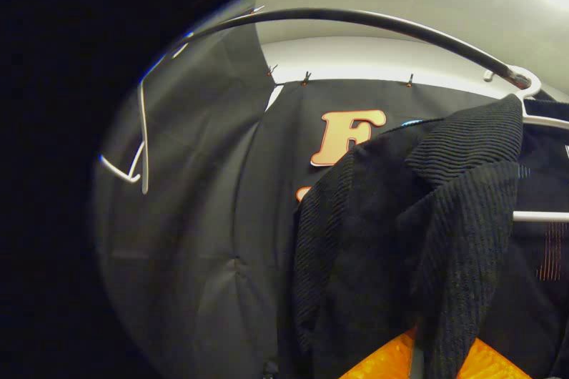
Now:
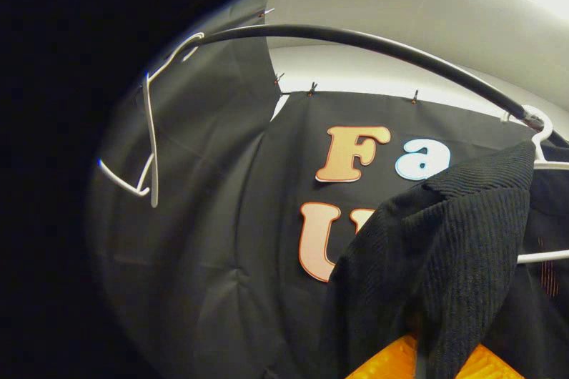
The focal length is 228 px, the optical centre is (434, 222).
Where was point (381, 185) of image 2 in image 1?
hidden
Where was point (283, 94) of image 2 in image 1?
[277, 84]
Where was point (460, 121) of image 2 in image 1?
[457, 102]
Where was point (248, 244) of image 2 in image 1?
[246, 233]
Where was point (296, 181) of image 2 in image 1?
[291, 167]
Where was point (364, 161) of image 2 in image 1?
[359, 143]
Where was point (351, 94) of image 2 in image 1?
[345, 80]
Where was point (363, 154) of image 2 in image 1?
[358, 137]
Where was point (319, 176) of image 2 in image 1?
[314, 161]
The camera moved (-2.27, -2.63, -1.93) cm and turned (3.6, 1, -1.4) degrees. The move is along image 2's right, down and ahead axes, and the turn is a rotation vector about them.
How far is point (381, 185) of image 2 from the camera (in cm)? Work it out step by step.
In image 1: hidden, so can't triangulate
Estimated depth ≈ 89.0 cm
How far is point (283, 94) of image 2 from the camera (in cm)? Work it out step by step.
In image 1: (277, 84)
Lens distortion: too large to triangulate
Estimated depth ≈ 83.9 cm
